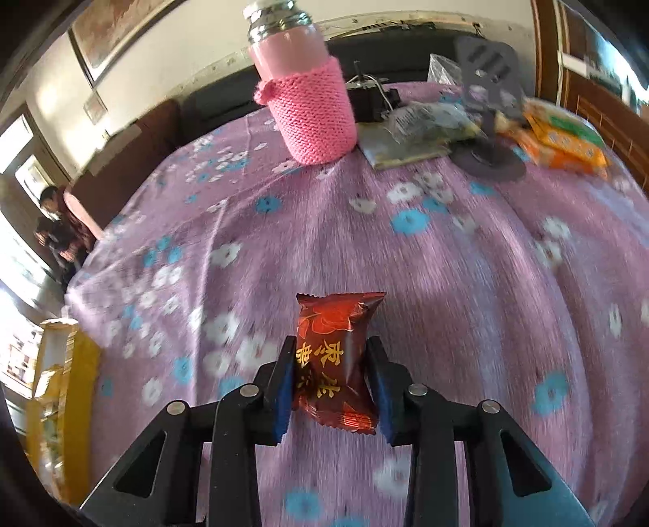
The dark red snack packet at <334, 357> appears at a camera distance of 9.8cm.
The z-distance from the camera to the spot at <341, 326> is 10.3cm.
The spot at <320, 433> sits 10.9cm from the camera.
Between the spot at <522, 244> and the spot at <233, 285>, the one that lies farther from the camera is the spot at <233, 285>.
Of the spot at <160, 118> and the spot at <256, 266>, nearest the camera position is the spot at <256, 266>.
The spot at <323, 364> is at a depth of 9.8cm.
